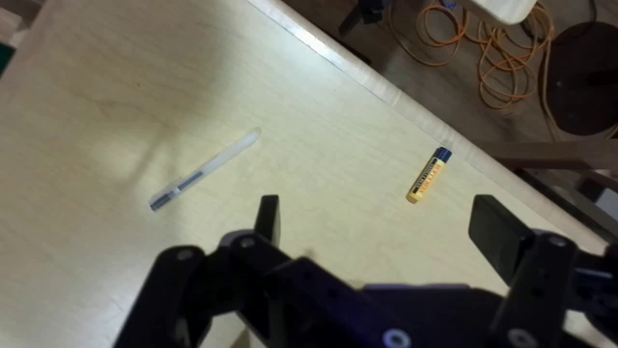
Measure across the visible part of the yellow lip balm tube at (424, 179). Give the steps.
Physical size: about 7.5 cm
Edges: (411, 201), (446, 148)
Size in the image = sqrt((446 - 411)^2 + (201 - 148)^2) = 64 px
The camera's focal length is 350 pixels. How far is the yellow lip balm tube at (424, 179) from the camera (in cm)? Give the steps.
Distance = focal length * physical size / size in the image = 350 * 7.5 / 64 = 41.0 cm
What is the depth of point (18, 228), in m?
0.382
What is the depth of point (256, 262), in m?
0.105
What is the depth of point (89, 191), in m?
0.384
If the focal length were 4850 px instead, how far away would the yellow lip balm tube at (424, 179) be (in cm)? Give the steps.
Distance = focal length * physical size / size in the image = 4850 * 7.5 / 64 = 568.4 cm
